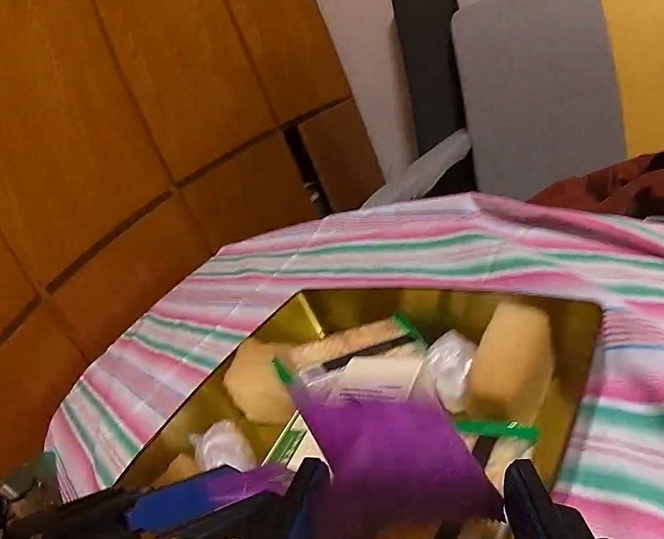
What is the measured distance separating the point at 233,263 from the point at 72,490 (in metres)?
0.472

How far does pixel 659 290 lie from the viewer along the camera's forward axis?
25.1cm

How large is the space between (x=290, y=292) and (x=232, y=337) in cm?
9.1

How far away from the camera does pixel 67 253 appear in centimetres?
74.1

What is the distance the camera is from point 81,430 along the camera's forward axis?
18.73 inches

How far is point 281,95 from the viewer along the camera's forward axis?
1.175 metres

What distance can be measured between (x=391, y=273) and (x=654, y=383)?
0.980ft

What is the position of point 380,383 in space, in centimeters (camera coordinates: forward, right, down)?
(23.0, 2.7, 6.4)

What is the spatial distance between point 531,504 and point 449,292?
21.8 centimetres

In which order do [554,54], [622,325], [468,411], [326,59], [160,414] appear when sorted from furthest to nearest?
[326,59]
[554,54]
[160,414]
[622,325]
[468,411]

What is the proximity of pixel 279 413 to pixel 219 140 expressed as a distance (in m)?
0.887

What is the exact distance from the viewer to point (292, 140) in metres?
1.212

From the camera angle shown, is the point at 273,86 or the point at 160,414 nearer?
the point at 160,414

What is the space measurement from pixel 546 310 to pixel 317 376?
15.1 cm

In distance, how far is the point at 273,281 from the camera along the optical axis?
0.582 m

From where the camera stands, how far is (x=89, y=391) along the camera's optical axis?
1.880 ft

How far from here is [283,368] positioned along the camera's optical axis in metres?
0.280

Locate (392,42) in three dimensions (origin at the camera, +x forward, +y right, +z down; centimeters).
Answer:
(122.4, 15.5, -75.2)

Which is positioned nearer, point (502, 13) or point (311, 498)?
point (311, 498)

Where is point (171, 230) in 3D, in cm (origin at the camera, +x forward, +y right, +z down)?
(93.1, -37.6, -10.2)

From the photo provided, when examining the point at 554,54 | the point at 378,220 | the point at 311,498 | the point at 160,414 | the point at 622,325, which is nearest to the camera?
the point at 311,498

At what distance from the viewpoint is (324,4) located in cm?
126.3

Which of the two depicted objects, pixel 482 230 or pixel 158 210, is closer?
pixel 482 230
